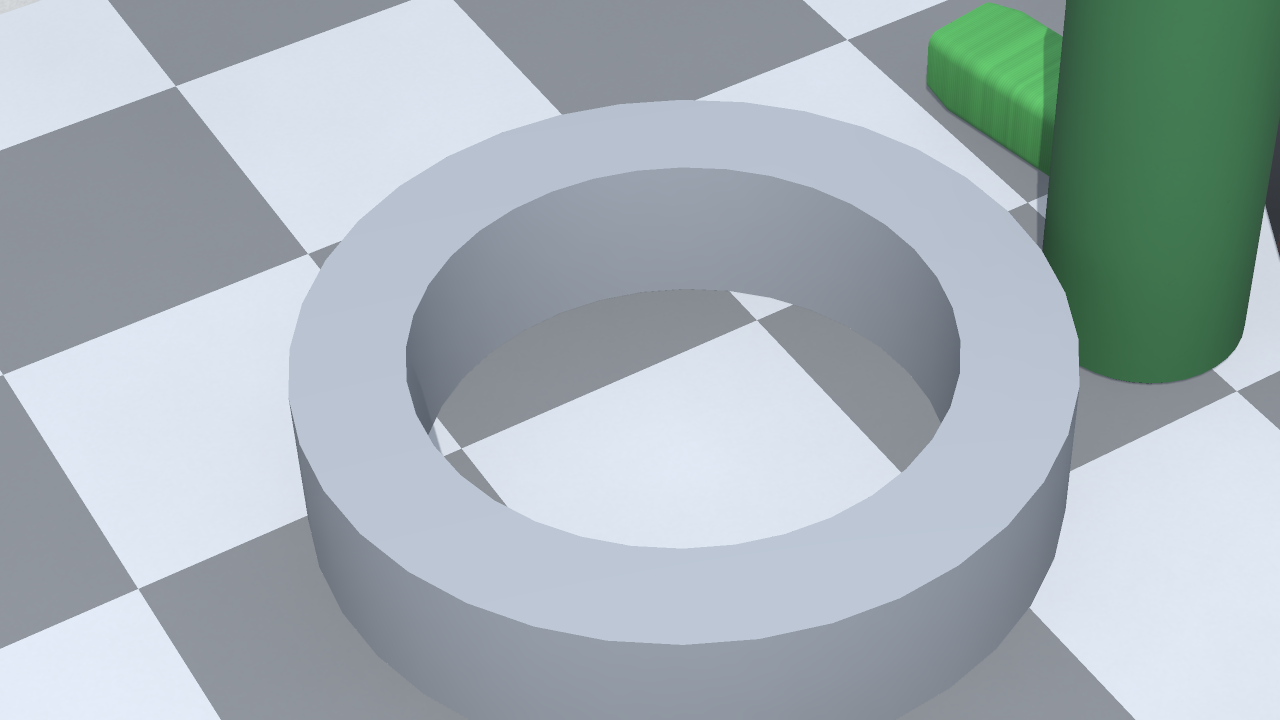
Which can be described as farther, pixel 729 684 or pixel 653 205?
pixel 653 205

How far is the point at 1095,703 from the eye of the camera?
14.24 inches

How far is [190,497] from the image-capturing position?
1.291 ft

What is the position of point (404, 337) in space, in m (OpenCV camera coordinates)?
(-0.032, -0.003, 0.381)

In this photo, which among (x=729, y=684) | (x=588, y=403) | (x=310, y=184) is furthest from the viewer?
(x=310, y=184)

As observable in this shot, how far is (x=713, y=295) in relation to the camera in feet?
1.383

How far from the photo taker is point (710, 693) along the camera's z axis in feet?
1.136

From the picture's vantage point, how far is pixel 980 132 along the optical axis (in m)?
0.448

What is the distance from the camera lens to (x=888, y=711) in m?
0.359

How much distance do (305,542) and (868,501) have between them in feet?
0.270

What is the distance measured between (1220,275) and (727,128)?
0.248ft

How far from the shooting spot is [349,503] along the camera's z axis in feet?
1.176

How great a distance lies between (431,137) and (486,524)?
0.371ft

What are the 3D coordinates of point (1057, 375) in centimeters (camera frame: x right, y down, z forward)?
(5.6, 0.2, 37.2)

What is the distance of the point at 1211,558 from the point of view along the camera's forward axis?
0.380 m

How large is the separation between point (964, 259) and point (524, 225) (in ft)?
0.211

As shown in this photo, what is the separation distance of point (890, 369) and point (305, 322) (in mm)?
87

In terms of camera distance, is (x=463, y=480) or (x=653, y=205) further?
(x=653, y=205)

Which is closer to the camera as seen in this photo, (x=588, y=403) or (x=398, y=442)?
(x=398, y=442)

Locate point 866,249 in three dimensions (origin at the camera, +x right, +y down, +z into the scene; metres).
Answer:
(0.033, -0.016, 0.402)

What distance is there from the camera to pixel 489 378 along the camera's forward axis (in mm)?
410

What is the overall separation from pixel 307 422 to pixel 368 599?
25 millimetres

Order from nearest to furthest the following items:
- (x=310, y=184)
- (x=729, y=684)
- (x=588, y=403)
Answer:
(x=729, y=684)
(x=588, y=403)
(x=310, y=184)
